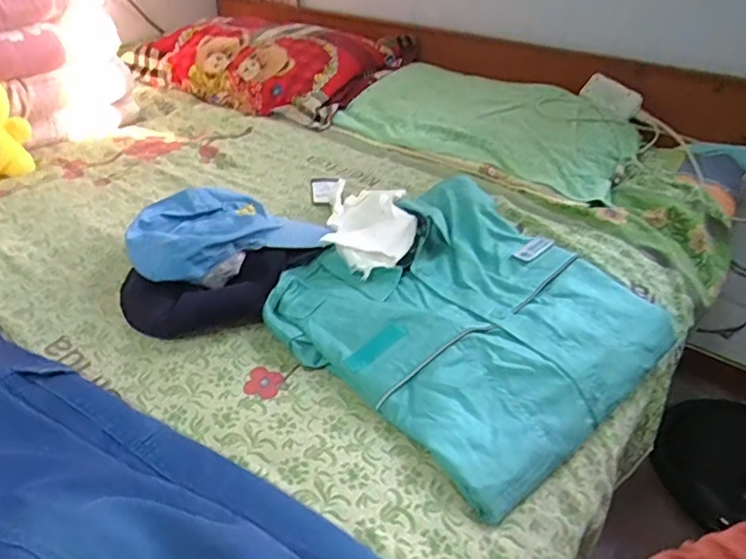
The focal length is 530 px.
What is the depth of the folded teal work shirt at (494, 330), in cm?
60.1
